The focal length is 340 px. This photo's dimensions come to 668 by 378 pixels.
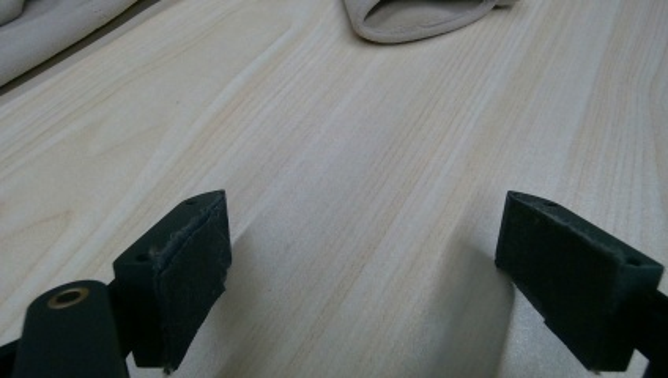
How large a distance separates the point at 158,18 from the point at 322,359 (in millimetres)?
161

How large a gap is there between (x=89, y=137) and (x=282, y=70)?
0.077m

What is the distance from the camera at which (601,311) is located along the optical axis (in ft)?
0.206

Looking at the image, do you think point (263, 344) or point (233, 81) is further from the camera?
point (233, 81)

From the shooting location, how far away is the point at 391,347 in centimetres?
9.3

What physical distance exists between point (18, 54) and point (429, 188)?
176 mm

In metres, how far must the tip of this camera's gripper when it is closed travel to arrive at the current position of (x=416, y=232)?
0.018

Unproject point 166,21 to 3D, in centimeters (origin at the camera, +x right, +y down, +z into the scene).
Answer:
(-7.7, -7.7, 15.6)

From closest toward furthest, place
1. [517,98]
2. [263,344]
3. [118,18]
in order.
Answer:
1. [263,344]
2. [517,98]
3. [118,18]

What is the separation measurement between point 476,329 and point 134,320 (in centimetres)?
8.4

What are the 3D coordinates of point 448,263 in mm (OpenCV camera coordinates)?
(35, 23, 104)

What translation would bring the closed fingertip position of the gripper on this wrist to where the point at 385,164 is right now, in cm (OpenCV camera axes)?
(0.8, -1.6, 0.7)

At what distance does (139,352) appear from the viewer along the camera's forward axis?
0.061m

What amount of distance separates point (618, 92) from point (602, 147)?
0.031 metres

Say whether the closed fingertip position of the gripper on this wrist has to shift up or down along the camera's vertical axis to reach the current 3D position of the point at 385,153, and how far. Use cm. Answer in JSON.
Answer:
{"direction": "up", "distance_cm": 2.0}

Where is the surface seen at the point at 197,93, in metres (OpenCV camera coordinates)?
(-0.054, -0.038, 0.135)

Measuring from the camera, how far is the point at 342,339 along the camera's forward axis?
0.309 feet

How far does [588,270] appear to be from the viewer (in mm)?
65

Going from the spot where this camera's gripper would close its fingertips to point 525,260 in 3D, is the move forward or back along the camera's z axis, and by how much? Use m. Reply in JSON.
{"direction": "back", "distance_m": 0.032}

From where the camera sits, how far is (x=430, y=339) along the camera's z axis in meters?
0.094

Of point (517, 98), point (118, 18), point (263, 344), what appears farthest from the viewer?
point (118, 18)

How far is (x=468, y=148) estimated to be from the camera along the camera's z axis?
0.405ft

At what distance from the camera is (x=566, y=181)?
117 mm

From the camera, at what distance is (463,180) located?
11.7 centimetres

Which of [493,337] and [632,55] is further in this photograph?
[632,55]

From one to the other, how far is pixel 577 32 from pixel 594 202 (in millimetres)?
88
